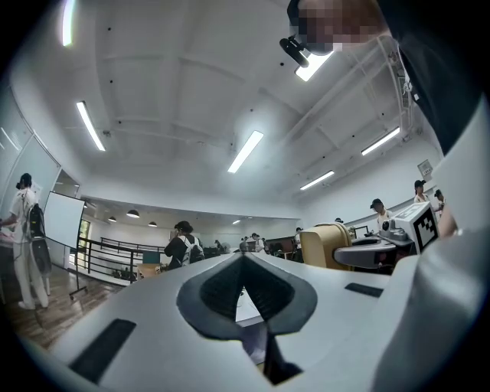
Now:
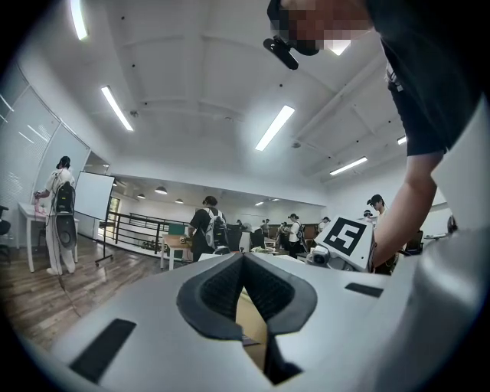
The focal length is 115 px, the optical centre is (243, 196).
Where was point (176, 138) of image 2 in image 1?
[149, 160]
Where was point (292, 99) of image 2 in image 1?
[262, 123]
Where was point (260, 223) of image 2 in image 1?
[239, 241]
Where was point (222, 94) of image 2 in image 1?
[195, 118]
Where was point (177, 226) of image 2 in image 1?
[151, 253]
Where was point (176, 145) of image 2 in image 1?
[148, 167]
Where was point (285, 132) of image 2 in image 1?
[256, 154]
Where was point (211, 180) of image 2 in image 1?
[185, 203]
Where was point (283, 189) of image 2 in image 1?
[258, 207]
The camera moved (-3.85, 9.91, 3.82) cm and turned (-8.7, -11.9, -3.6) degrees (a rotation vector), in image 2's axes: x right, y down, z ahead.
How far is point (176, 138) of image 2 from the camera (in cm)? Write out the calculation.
Same point in image 1: (149, 160)
Lens distortion: too large to triangulate
Depth ≈ 329.4 cm
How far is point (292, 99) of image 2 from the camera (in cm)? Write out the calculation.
Same point in image 1: (262, 123)
Lens distortion: too large to triangulate
Depth ≈ 200.1 cm
